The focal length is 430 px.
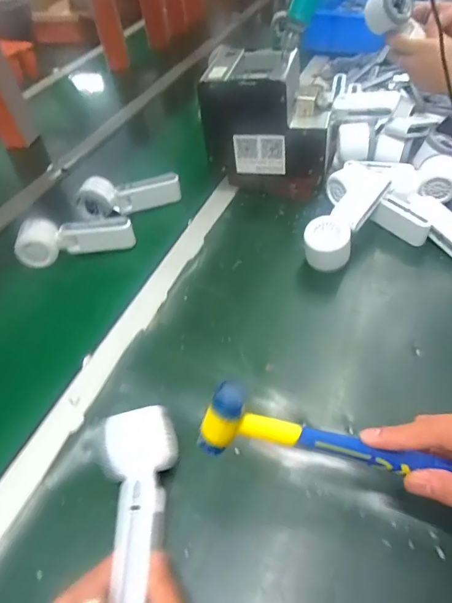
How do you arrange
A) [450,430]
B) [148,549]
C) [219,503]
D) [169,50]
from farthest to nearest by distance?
[169,50] → [219,503] → [148,549] → [450,430]

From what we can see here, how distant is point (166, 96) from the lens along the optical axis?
1202 mm

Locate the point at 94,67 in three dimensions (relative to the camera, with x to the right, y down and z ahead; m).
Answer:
(-0.379, -0.676, 1.246)

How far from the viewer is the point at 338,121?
2.283 feet

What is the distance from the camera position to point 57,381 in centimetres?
150.0

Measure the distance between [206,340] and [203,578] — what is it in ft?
0.785

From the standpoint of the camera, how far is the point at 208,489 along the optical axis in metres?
0.396

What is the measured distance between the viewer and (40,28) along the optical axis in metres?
1.317

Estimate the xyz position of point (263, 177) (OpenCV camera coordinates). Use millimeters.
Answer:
(58, -191, 662)

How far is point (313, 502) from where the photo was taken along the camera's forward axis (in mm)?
381

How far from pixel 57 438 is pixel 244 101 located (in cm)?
47.6

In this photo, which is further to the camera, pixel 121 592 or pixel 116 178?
pixel 116 178

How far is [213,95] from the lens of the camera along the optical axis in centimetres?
59.1

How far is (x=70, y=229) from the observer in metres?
0.616

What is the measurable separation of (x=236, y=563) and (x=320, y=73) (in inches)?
40.65

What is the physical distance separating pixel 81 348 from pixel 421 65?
127.4 cm

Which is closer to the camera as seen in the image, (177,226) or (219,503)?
(219,503)

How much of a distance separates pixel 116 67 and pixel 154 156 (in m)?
0.274

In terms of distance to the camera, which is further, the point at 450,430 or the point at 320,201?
the point at 320,201

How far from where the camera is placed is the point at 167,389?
0.459 m

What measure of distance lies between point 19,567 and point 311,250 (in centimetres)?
44.1

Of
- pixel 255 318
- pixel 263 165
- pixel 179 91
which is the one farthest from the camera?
pixel 179 91

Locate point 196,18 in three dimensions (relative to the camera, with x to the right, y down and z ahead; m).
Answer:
(-0.087, -0.846, 1.288)
